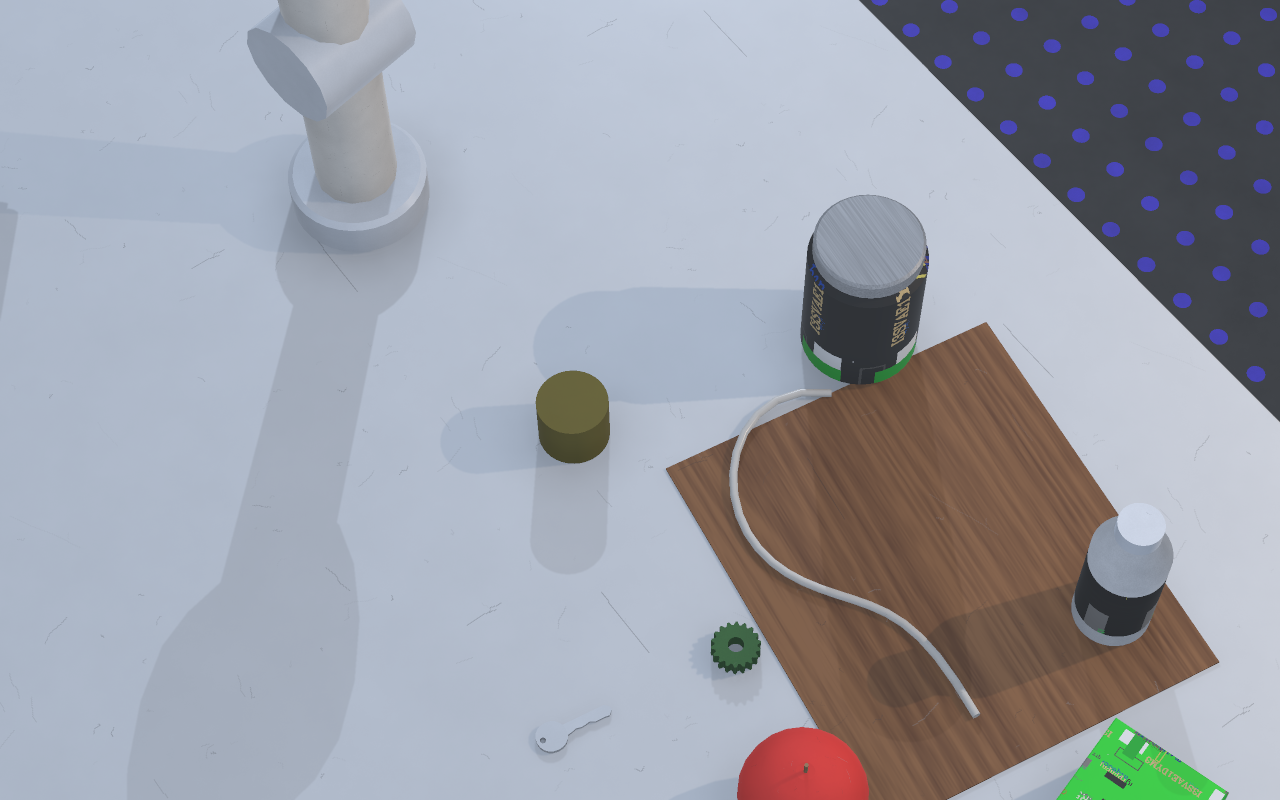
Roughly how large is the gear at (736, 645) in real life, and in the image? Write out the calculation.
Real span ≈ 3.4 cm
Opposite edges: (736, 622), (736, 672)
Span in pixels = 672 - 622 = 50 px
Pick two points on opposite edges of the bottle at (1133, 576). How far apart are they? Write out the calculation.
Real span ≈ 5.1 cm
Opposite edges: (1085, 560), (1163, 586)
Span in pixels = sqrt((1163 - 1085)^2 + (586 - 560)^2) = 82 px
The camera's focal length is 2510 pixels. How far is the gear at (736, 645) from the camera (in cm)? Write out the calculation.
Depth = focal length * real span / span in pixels = 2510 * 3.4 / 50 = 170.7 cm
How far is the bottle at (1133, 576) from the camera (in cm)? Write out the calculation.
Depth = focal length * real span / span in pixels = 2510 * 5.1 / 82 = 156.1 cm
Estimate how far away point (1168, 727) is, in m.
1.620
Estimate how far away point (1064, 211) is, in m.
1.821
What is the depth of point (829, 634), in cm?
165.4
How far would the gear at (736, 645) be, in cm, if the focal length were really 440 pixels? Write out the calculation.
Depth = focal length * real span / span in pixels = 440 * 3.4 / 50 = 29.9 cm
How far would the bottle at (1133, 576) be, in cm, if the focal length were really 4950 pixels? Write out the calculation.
Depth = focal length * real span / span in pixels = 4950 * 5.1 / 82 = 307.9 cm
